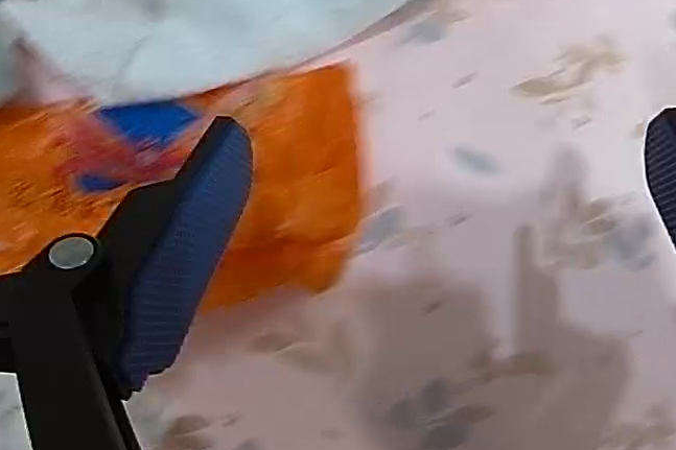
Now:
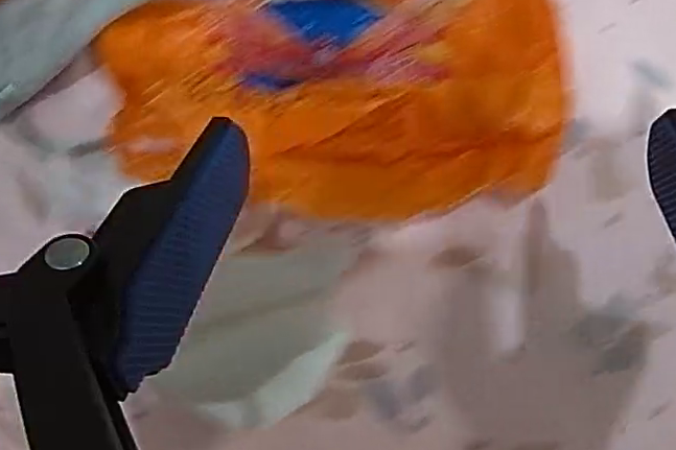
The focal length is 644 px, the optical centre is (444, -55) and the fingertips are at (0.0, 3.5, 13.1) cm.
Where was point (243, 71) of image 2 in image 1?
[80, 172]
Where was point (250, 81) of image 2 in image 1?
[82, 183]
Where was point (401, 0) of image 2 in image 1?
[216, 101]
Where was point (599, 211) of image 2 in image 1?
[418, 298]
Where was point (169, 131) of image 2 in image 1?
out of view
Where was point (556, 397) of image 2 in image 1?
out of view
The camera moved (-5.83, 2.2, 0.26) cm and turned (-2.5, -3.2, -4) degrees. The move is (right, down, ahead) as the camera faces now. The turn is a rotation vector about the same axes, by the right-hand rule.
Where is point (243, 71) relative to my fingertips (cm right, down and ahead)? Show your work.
Same point in image 1: (80, 172)
Lens distortion: too large to triangulate
Depth by eye ~ 19.6 cm
Right of the camera ~ -6.4 cm
Down from the camera ~ 4.0 cm
Offset = (right, down, depth) - fingertips = (-6.4, 4.0, 19.6) - (0.0, 3.5, 13.1) = (-6.4, 0.5, 6.5) cm
Would closing now pinch that exact spot? no
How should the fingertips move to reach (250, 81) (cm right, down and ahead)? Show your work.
Same point in image 1: (82, 183)
Lens distortion: too large to triangulate
Depth by eye ~ 19.4 cm
Right of the camera ~ -6.1 cm
Down from the camera ~ 4.3 cm
Offset = (right, down, depth) - fingertips = (-6.1, 4.3, 19.4) - (0.0, 3.5, 13.1) = (-6.1, 0.8, 6.3) cm
Would closing now pinch that exact spot? no
